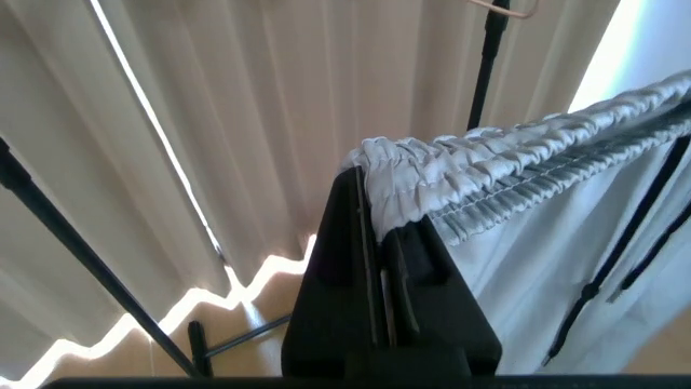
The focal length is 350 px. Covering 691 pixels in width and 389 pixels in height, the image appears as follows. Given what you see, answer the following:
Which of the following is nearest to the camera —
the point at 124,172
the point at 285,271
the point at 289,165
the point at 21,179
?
the point at 21,179

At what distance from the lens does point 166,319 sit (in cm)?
107.4

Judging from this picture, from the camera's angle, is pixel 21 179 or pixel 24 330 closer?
pixel 21 179

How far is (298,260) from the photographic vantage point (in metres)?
1.19

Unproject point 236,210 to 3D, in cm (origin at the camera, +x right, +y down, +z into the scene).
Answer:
(-28.1, 5.2, 95.8)

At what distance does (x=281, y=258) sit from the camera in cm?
116.7

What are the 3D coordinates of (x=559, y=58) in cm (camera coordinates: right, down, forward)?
(71.6, -43.2, 116.2)

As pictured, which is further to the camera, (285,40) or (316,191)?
(316,191)

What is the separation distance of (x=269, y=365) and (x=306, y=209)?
1.479 ft

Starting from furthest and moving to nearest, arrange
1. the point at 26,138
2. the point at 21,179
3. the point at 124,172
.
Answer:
the point at 124,172, the point at 26,138, the point at 21,179

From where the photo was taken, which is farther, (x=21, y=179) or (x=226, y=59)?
(x=226, y=59)

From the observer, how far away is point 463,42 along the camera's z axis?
36.20 inches

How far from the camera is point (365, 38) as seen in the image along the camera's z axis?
803 millimetres

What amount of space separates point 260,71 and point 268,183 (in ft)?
0.95

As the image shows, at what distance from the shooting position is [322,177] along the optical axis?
99.3 centimetres

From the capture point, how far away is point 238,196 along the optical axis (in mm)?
933

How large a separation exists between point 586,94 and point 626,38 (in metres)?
0.23

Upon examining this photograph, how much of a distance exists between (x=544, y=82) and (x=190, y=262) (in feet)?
4.15

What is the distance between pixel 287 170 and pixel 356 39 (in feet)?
1.18

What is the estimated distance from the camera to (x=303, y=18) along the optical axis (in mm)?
704

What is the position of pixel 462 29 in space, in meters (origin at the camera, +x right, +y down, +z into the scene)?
(0.303, -0.403, 0.891)

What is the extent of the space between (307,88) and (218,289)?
2.206 ft

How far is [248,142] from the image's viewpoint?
0.83m
